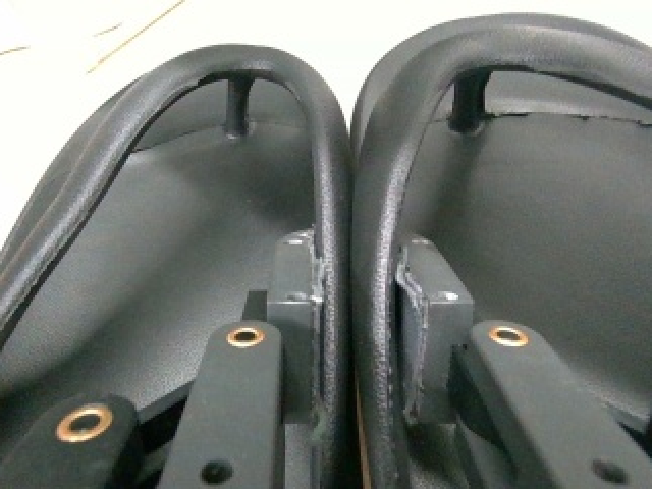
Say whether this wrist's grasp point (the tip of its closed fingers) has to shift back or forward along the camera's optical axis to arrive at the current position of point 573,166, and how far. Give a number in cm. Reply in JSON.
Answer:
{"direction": "forward", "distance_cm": 5.3}

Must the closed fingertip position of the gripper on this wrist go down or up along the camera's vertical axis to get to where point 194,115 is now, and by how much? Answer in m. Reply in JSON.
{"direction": "up", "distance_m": 0.063}

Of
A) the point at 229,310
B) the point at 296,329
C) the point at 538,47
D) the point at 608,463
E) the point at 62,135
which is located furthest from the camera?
the point at 62,135

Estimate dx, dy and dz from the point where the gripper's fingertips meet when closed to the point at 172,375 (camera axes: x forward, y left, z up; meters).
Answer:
(0.017, 0.051, -0.032)

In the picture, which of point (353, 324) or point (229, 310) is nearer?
point (353, 324)

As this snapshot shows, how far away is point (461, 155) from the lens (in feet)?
0.55

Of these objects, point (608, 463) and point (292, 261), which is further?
point (292, 261)

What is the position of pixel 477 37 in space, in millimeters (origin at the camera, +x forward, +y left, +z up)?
(101, -34, 47)

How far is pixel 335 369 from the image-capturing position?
0.08 meters

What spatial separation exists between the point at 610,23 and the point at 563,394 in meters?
0.26

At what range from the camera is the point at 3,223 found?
236 mm

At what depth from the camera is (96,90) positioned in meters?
0.28

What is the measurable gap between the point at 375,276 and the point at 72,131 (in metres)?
0.26

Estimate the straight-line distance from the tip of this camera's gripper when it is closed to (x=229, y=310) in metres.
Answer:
0.05

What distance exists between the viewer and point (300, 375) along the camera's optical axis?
7.7 cm

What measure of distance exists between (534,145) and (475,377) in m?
0.13

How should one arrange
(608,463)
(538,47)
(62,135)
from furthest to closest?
(62,135)
(538,47)
(608,463)

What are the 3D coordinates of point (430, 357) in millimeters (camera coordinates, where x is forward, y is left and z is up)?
(77, -18, -19)

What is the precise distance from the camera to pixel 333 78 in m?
0.26

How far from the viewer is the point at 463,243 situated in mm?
142

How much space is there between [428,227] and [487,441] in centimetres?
8.9

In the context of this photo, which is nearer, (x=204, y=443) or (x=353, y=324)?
(x=204, y=443)

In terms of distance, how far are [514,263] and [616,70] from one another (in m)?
0.06

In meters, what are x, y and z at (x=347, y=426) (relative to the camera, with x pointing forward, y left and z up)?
(0.081, -0.004, -0.033)

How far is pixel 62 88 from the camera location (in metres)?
0.29

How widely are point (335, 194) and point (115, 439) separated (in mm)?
65

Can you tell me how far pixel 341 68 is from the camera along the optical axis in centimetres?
25.9
